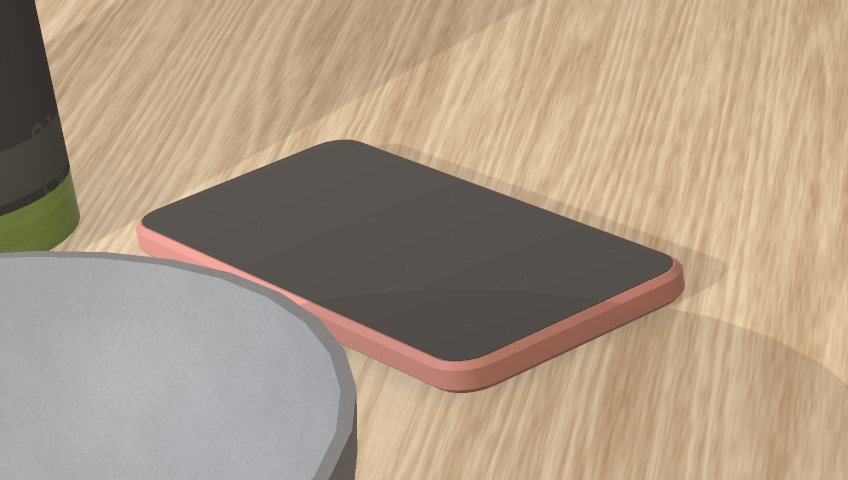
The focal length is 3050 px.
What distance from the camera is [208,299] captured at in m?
0.627

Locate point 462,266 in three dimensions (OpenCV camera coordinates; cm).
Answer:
(0.9, 0.7, 75.0)

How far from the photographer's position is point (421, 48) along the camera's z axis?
0.928 metres

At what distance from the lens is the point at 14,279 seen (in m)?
0.652

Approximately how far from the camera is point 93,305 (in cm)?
64.7

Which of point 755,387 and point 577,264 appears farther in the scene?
point 577,264

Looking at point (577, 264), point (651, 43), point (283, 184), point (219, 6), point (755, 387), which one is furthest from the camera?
point (219, 6)

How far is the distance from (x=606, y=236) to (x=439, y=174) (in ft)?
0.231

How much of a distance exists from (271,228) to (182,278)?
16.2 centimetres

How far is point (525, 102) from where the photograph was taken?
87.2 centimetres

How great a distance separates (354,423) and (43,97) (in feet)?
0.928

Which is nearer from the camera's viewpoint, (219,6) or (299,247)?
(299,247)

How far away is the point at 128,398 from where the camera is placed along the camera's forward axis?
643 mm

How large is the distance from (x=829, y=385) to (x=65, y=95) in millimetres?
337

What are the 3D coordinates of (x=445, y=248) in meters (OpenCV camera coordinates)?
(0.005, 0.002, 0.762)

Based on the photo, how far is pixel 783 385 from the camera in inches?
26.86

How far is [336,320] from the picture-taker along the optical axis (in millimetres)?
735

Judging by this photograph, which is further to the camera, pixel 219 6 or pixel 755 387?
pixel 219 6

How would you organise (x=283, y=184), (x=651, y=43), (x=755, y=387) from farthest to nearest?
(x=651, y=43) > (x=283, y=184) > (x=755, y=387)

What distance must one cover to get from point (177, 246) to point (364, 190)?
0.052 meters

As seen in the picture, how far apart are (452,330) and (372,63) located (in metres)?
0.221

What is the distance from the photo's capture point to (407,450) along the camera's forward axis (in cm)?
68.1

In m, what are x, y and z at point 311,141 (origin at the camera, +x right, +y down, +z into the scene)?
(-0.032, -0.028, 0.869)
